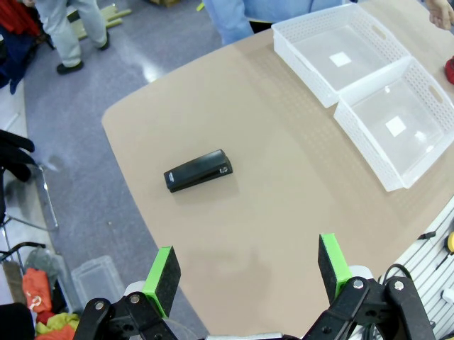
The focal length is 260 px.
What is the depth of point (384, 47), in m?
0.523
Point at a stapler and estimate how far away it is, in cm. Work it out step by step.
Position in the image: (199, 171)
Edges: (165, 181), (229, 160)
Size in pixels = sqrt((229 - 165)^2 + (181 - 160)^2) = 67 px
Actual size: about 11.5 cm
Distance = focal length * actual size / size in pixels = 260 * 11.5 / 67 = 44.6 cm
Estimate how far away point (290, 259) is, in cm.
42.0
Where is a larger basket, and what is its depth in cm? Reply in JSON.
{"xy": [362, 149], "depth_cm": 45.6}
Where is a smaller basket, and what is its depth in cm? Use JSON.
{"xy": [297, 64], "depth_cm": 49.5}
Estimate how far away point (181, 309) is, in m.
1.195
